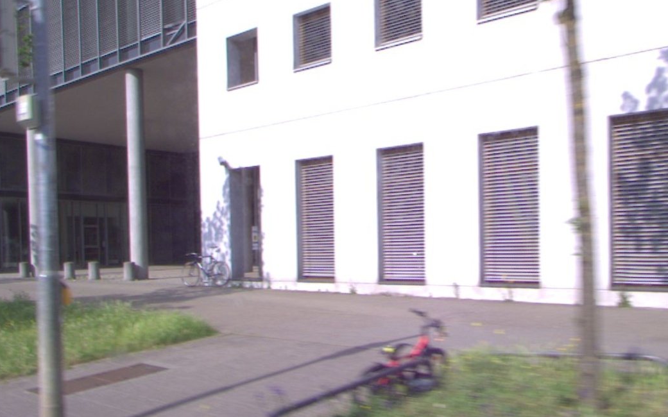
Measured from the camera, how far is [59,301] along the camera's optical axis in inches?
204

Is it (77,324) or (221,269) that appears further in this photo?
(221,269)

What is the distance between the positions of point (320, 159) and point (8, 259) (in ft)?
87.1

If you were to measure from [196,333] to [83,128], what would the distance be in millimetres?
29478

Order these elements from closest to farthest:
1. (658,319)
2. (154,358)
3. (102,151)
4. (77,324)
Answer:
1. (154,358)
2. (658,319)
3. (77,324)
4. (102,151)

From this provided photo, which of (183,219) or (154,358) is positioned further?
(183,219)

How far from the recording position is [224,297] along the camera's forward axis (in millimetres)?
14973

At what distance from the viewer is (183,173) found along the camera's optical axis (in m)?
43.3

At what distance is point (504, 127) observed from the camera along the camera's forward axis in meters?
12.0

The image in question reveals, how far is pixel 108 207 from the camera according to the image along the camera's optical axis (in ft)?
130

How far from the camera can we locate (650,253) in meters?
10.5

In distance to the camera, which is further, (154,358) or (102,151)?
(102,151)

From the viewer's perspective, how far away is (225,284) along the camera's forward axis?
1815 centimetres

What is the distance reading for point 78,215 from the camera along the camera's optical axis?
4404 cm

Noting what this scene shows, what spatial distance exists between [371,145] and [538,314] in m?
5.86

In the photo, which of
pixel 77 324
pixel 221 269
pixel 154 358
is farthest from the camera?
pixel 221 269

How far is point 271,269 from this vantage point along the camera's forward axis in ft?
55.1

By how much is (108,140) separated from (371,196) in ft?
95.4

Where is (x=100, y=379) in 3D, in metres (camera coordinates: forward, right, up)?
(7.35, -2.54, -1.84)

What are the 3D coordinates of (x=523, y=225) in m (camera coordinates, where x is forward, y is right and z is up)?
(11.78, 3.65, -0.30)

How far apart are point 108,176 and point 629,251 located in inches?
1360

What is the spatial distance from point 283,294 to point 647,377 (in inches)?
432

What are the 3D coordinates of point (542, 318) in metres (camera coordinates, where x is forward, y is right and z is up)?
(9.75, 3.37, -1.70)
